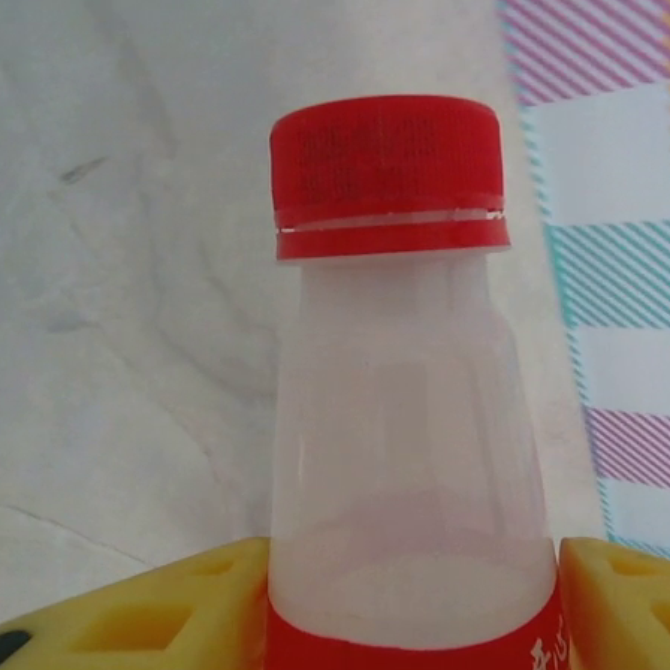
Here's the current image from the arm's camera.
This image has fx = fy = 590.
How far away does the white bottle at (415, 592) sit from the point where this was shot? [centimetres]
7.2
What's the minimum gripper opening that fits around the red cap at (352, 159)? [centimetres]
1.9
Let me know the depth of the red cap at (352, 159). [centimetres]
7.1
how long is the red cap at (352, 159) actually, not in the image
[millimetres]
31
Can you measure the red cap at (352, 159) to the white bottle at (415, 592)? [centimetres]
5.4
